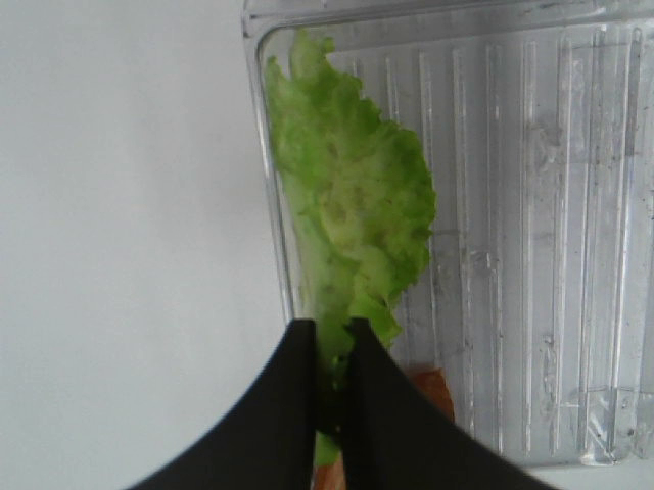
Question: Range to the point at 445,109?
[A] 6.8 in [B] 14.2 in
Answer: A

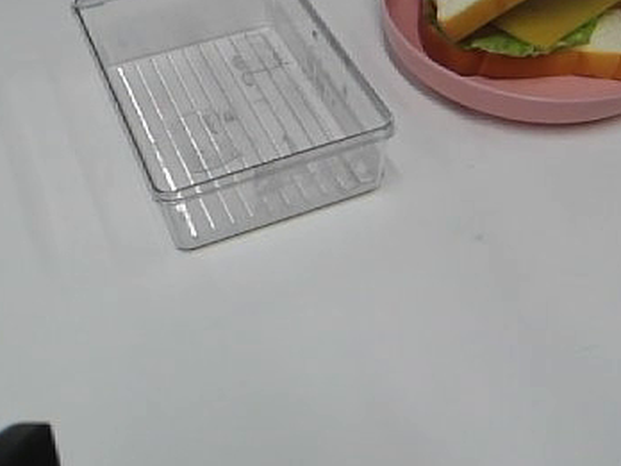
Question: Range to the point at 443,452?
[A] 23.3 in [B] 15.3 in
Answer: B

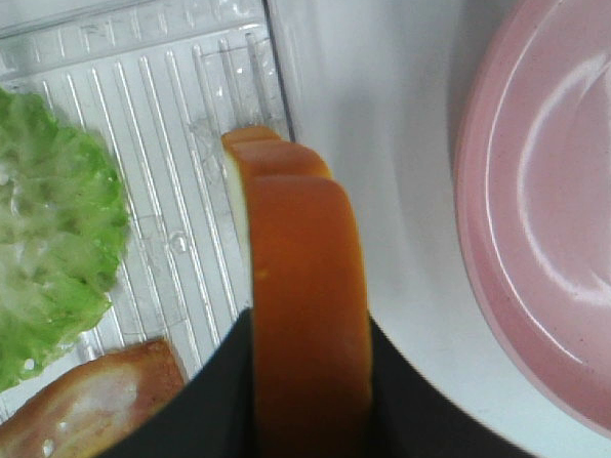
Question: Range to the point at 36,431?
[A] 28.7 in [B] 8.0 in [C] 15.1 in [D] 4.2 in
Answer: B

